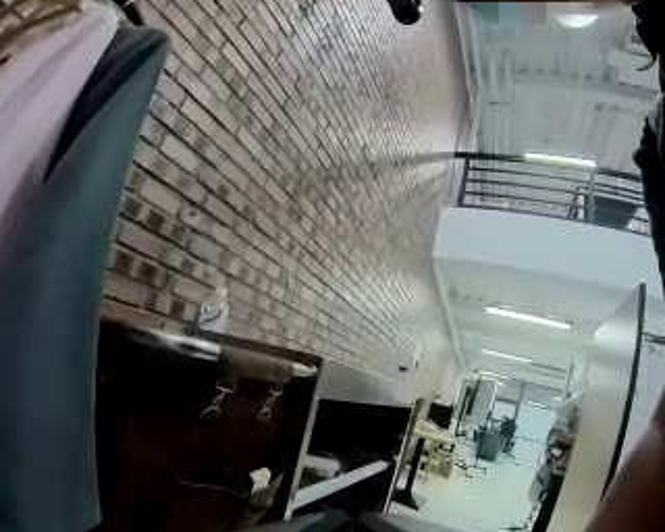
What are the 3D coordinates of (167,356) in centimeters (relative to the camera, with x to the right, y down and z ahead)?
(-19.9, 9.8, 34.2)

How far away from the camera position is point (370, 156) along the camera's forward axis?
1788 millimetres

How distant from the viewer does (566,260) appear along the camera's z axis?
2716mm

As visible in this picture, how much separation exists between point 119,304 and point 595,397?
7.851 ft

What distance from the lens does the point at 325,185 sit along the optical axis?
1.408 m

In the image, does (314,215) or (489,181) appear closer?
(314,215)

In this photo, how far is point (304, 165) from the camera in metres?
1.269

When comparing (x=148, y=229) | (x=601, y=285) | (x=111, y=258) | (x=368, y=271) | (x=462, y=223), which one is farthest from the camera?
(x=462, y=223)

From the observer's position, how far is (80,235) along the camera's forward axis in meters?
0.224

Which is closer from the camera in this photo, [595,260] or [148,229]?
[148,229]

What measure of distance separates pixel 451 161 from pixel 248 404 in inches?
156.11

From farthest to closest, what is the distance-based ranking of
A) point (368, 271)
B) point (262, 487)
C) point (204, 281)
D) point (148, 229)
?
1. point (368, 271)
2. point (204, 281)
3. point (148, 229)
4. point (262, 487)

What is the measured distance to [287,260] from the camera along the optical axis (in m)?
1.219

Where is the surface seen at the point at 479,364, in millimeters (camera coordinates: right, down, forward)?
(2773, 1743, 5323)

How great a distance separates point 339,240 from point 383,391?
0.904 metres

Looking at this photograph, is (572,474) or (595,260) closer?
(572,474)

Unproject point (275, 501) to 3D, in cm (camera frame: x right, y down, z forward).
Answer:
(-11.4, 42.4, 46.1)

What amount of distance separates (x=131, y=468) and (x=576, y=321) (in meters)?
4.651

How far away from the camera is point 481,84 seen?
438.3cm

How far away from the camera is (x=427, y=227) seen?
303.4cm

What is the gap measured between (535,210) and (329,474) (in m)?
3.658

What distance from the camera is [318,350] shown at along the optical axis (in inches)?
58.09

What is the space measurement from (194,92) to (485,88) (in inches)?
194.61
